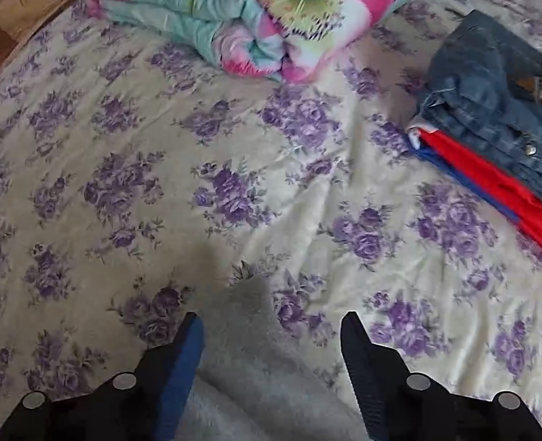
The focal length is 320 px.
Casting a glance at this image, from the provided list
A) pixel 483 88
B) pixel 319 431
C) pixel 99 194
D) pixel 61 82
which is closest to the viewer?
pixel 319 431

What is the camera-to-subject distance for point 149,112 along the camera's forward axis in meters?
0.27

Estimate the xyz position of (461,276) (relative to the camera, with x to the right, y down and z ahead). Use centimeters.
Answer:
(14.7, 4.2, 21.8)

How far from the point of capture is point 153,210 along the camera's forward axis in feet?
0.76

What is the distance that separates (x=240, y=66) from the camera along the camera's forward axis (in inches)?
10.48

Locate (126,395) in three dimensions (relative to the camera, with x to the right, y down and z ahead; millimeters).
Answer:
(-36, 43, 67)

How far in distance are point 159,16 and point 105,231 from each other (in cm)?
24.8

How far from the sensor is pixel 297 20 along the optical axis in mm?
222

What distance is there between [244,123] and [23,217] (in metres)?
0.22

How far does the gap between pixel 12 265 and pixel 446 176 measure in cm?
39.0

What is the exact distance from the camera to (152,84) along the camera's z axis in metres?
0.29

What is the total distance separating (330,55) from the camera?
27.7cm

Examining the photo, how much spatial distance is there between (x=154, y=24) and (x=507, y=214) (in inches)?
16.31

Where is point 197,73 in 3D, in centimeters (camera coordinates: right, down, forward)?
(-7.2, -14.4, 29.0)

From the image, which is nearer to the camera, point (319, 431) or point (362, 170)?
point (319, 431)

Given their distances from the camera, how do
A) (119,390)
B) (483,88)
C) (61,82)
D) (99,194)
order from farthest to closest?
(61,82)
(99,194)
(483,88)
(119,390)

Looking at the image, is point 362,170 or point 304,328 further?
point 362,170

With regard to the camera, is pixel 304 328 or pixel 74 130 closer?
pixel 304 328

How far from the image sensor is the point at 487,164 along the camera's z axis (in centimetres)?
22.8

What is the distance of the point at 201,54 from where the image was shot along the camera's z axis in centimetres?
30.2

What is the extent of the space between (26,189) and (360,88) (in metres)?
0.34

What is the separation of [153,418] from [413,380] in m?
0.07

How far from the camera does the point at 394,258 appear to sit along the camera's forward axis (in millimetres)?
224
